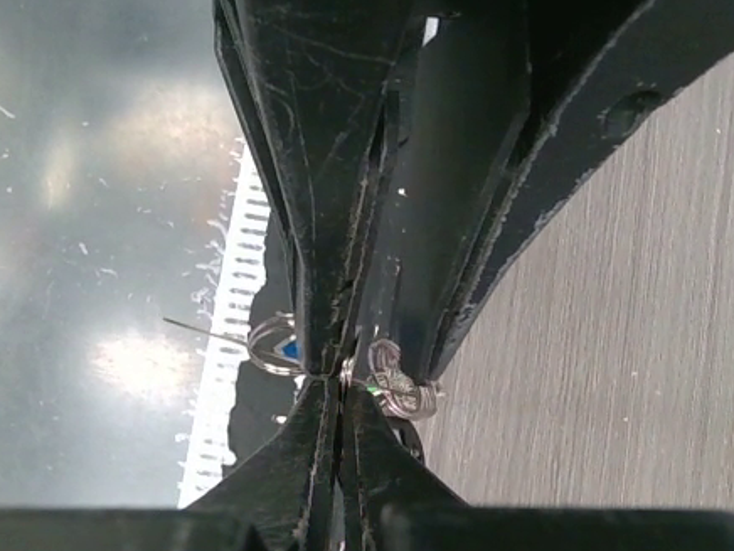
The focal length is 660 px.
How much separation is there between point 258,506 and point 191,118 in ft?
1.486

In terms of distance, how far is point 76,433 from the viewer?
450 mm

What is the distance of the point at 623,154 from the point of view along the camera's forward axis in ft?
1.690

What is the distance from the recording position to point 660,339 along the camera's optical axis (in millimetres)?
495

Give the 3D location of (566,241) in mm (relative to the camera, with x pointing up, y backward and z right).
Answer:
(25, -501, 150)

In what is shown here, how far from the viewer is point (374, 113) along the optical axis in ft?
0.285

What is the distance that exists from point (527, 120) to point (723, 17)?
0.094ft

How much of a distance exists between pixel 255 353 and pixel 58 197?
18.2 cm

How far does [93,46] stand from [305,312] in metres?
0.452

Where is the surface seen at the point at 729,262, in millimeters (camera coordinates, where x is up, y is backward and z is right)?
(10, -508, 277)

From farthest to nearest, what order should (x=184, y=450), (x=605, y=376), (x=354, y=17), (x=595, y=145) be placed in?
(x=605, y=376) → (x=184, y=450) → (x=595, y=145) → (x=354, y=17)

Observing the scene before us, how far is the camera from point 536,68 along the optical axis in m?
0.096

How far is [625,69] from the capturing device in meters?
0.084

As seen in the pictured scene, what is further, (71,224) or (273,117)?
(71,224)

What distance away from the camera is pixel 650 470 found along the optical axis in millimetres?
478

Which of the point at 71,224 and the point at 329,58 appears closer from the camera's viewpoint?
the point at 329,58

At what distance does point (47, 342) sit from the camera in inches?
18.03

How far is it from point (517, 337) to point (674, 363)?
120mm

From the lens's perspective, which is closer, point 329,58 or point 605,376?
point 329,58

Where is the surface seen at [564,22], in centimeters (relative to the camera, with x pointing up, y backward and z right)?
(3.3, -8.9, 2.6)

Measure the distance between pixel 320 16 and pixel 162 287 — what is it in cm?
42.5

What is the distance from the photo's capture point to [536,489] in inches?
18.51

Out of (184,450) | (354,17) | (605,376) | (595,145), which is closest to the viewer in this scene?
(354,17)
